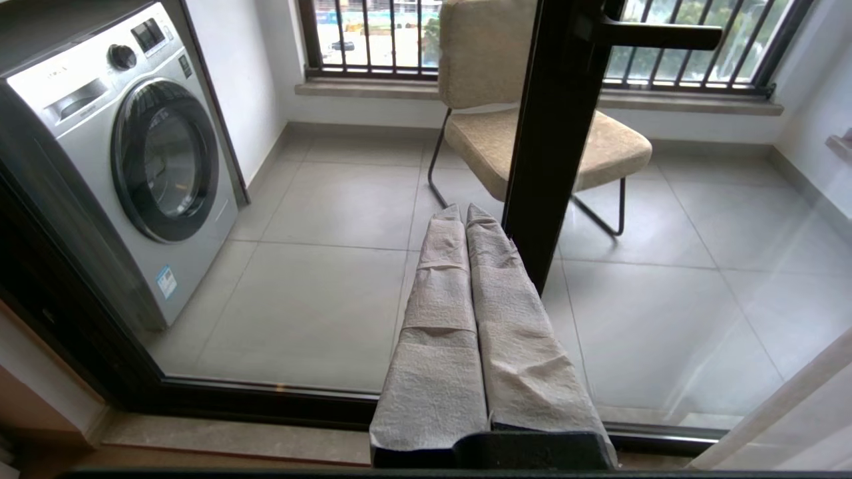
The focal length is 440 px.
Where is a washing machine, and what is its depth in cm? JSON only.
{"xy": [108, 88], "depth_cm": 95.8}
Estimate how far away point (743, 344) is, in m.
1.25
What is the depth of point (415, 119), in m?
1.87
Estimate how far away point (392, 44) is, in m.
1.80
